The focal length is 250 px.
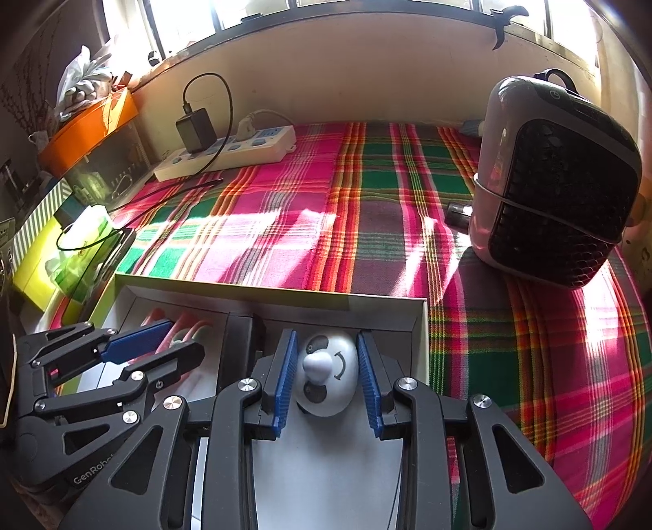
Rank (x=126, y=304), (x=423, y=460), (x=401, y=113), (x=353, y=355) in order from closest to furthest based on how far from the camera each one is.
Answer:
1. (x=423, y=460)
2. (x=353, y=355)
3. (x=126, y=304)
4. (x=401, y=113)

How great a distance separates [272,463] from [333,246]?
152mm

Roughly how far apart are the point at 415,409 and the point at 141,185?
1.805ft

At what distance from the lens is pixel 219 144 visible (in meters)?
0.329

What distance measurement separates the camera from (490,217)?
12.5 centimetres

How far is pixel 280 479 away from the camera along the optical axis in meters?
0.095

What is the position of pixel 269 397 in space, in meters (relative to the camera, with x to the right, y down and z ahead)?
(-0.018, 0.041, 0.074)

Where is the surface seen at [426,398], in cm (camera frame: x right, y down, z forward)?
(3.3, 4.1, 7.0)

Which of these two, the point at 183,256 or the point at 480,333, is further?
the point at 183,256

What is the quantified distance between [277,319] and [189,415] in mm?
90

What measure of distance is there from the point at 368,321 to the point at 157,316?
15.1 centimetres

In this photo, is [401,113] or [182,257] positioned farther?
[401,113]

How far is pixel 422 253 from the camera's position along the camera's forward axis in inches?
6.79

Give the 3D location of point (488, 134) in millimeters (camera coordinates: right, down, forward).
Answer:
(92, -78, 102)

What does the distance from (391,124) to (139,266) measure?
15.58 inches

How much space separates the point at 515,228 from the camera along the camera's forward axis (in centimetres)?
11.4

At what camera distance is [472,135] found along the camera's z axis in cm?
26.6

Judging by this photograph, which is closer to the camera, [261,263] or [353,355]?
[353,355]

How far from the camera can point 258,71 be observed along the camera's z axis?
30.2cm

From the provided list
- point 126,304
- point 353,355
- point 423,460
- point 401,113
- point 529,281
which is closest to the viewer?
point 423,460

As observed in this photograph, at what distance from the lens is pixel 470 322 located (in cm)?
13.4

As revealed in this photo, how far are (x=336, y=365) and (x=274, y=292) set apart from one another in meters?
0.049

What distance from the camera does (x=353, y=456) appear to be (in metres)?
0.100
